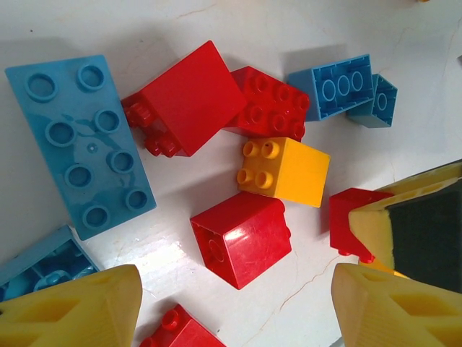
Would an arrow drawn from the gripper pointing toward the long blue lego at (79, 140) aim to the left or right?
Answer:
Left
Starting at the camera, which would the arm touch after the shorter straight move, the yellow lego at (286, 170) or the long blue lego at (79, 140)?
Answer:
The long blue lego
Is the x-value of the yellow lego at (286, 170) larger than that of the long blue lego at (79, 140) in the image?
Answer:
Yes
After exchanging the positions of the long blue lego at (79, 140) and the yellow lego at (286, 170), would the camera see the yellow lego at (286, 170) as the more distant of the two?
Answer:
No
